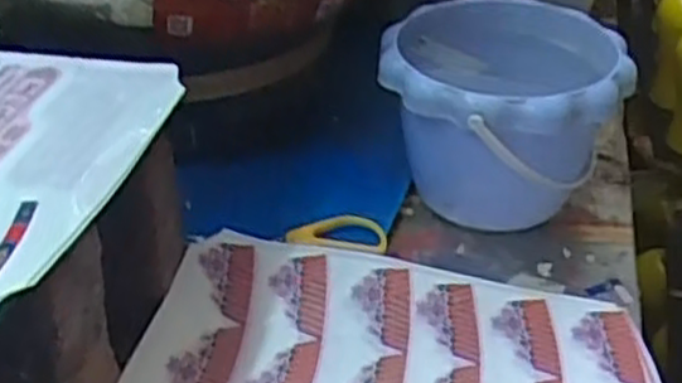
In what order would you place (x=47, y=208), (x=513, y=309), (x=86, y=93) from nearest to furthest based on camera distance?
1. (x=47, y=208)
2. (x=86, y=93)
3. (x=513, y=309)

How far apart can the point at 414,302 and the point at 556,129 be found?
0.131 m

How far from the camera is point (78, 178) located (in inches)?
16.23

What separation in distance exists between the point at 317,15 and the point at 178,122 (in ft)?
0.413

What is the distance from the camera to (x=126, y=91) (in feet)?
1.560

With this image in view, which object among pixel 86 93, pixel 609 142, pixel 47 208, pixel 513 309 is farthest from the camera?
pixel 609 142

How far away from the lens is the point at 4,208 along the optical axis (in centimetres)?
39.9

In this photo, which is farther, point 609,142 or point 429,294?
point 609,142

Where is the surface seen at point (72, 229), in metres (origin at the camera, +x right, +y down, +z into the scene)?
(-0.112, 0.016, 0.385)

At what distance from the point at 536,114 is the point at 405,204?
5.64 inches

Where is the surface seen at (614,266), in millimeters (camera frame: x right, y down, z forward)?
(173, 47, 580)

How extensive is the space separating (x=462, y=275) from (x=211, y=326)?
155mm

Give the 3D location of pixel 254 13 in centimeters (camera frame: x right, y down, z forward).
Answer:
(-5.1, -10.5, 54.3)

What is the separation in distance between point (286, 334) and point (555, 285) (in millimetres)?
170

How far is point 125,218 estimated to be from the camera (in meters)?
0.443

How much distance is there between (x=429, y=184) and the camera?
2.010 ft

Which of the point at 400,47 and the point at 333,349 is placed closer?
the point at 333,349

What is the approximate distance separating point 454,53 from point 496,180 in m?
0.113

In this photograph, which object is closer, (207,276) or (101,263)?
(101,263)

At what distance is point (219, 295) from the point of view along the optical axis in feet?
1.776

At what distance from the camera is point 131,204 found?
1.469ft

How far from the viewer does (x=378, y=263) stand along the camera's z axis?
1.835 ft

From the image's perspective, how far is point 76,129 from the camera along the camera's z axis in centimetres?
44.7
